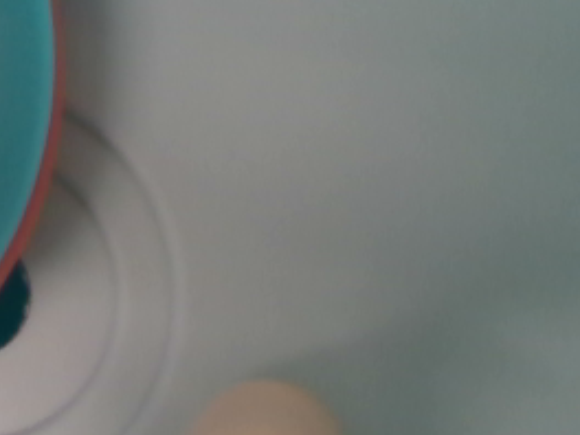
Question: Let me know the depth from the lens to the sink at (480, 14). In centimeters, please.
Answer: 17.6 centimeters.

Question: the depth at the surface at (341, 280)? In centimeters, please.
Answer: 17.9 centimeters.

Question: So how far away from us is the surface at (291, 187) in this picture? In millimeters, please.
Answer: 178 millimeters.

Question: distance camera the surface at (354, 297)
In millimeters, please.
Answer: 180 millimeters.

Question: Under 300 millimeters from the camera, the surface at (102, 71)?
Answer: Yes.

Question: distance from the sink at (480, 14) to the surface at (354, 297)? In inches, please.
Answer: 1.6 inches.

